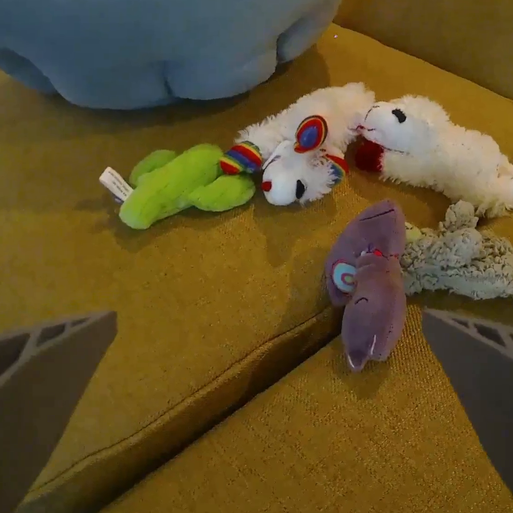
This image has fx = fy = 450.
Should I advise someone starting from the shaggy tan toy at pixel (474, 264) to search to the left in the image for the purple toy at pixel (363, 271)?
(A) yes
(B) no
(A) yes
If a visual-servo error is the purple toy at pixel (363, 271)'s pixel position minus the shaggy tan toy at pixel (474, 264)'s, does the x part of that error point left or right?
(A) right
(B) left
(B) left
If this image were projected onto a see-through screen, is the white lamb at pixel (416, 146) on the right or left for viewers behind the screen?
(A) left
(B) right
(A) left
